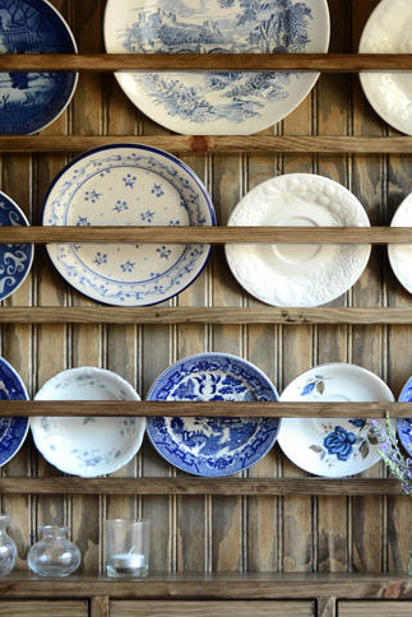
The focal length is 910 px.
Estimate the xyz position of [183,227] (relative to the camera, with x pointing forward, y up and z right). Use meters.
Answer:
(1.50, 0.13, -0.04)

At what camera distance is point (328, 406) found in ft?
4.76

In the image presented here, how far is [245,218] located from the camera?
1.57 metres

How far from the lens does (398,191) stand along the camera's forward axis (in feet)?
5.25

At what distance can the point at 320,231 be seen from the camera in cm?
149

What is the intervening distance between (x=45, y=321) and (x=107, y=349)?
13cm

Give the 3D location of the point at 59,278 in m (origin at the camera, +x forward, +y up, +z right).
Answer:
(1.59, 0.05, -0.26)

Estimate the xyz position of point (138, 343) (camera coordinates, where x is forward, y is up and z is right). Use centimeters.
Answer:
(159, -6, -12)

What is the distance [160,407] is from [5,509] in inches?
13.5

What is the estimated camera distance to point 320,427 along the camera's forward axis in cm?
154

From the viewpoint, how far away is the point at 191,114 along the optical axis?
5.24 feet

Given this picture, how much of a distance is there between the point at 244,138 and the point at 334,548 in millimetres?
716

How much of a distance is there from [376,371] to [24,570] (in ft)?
2.30

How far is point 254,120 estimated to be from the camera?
1.59 metres

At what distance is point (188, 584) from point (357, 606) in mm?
272

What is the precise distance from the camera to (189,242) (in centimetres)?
149

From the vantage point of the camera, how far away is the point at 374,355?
1583 millimetres

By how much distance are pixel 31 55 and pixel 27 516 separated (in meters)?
0.77
